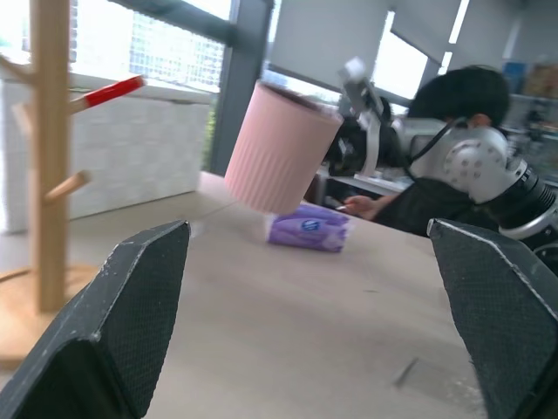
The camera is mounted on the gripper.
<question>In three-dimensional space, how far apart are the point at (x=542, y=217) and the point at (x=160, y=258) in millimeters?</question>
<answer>402 millimeters</answer>
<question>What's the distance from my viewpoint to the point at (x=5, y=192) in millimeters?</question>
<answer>317 millimeters</answer>
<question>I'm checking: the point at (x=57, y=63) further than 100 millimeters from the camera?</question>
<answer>yes</answer>
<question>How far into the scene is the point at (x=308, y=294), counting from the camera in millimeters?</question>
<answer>350 millimeters</answer>
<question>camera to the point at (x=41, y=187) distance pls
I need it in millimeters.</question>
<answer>206 millimeters</answer>
